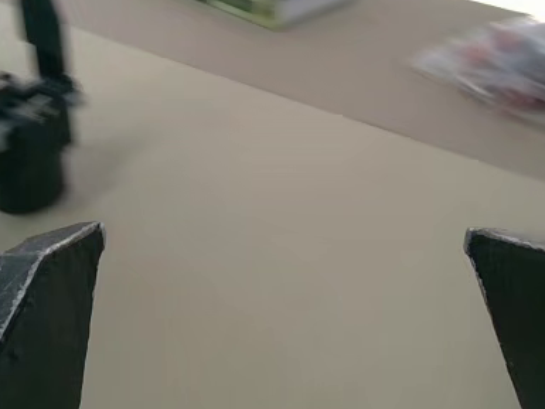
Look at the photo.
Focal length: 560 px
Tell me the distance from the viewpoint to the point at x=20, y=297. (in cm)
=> 6.8
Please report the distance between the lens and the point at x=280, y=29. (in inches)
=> 22.6
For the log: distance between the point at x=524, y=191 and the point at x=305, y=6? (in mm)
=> 327
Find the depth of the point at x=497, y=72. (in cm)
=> 48.5
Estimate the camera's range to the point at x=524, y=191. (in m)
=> 0.384
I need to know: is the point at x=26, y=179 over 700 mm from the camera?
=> Nope
